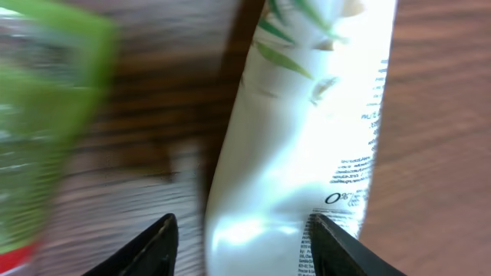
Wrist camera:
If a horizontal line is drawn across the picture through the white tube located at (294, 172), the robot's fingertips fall below it.
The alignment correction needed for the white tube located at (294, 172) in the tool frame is 0.02 metres to the right and 0.02 metres up.
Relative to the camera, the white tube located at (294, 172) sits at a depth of 0.10 metres.
